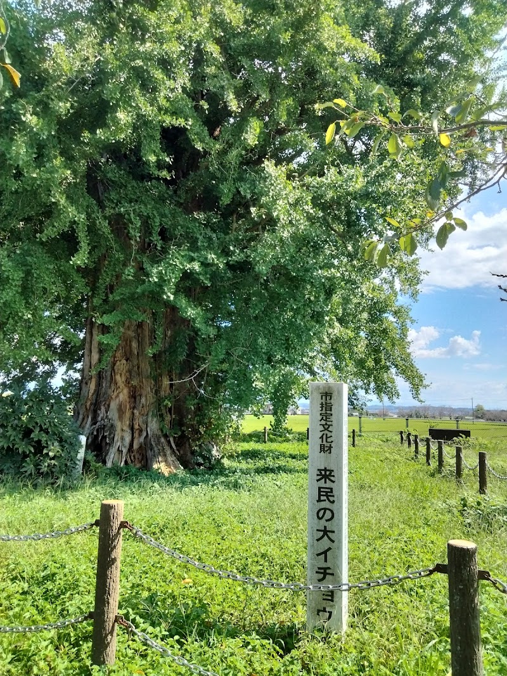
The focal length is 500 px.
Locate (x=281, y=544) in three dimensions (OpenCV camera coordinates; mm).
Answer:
(330, 2416, 5809)

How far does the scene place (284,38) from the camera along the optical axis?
9219 mm

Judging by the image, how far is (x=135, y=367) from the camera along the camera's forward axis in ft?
37.6

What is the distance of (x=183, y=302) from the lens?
9633mm

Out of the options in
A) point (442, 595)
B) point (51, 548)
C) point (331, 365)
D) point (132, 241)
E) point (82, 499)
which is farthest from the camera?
point (331, 365)

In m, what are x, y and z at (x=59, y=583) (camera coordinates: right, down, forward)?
(-1.76, 2.23, 4.51)

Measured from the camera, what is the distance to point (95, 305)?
35.1 ft

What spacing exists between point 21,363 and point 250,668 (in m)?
9.43

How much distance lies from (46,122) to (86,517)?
610 cm

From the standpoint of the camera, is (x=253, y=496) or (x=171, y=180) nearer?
(x=253, y=496)

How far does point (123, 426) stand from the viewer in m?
11.3

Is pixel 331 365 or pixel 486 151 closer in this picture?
pixel 486 151

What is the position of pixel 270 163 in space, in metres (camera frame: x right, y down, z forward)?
(0.32, -3.34, 9.52)

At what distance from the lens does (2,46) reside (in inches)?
77.6

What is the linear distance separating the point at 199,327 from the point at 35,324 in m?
3.07

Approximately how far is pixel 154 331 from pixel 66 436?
315 cm

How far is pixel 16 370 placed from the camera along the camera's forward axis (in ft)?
38.4

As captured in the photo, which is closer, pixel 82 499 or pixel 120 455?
pixel 82 499

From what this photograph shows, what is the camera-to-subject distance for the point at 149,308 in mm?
10898

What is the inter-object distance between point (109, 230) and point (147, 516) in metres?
5.49

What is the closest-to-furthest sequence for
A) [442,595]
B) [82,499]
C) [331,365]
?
[442,595]
[82,499]
[331,365]

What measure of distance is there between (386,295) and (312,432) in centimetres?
1210

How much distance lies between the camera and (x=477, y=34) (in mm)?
11250
